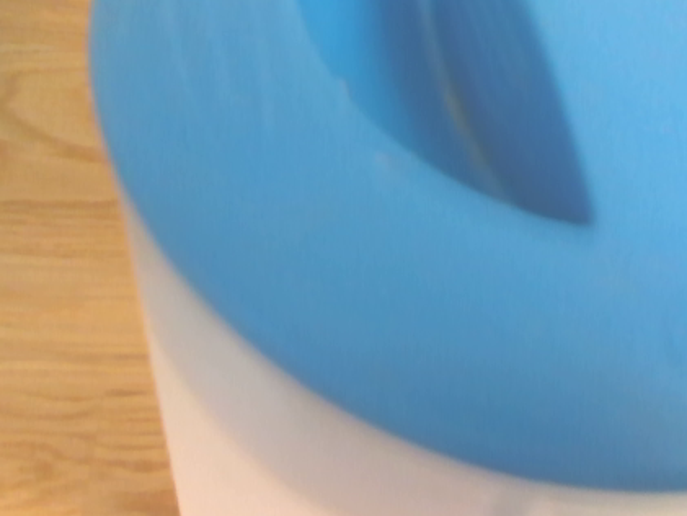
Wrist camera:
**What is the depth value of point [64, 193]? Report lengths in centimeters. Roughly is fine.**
38 cm.

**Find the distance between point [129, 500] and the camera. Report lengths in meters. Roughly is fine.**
0.33 m.

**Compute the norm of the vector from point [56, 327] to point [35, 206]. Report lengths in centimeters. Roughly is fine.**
5 cm.

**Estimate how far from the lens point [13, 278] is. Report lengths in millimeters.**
364 mm.

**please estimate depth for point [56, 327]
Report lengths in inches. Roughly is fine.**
14 in.

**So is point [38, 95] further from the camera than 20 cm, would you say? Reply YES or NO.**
YES.

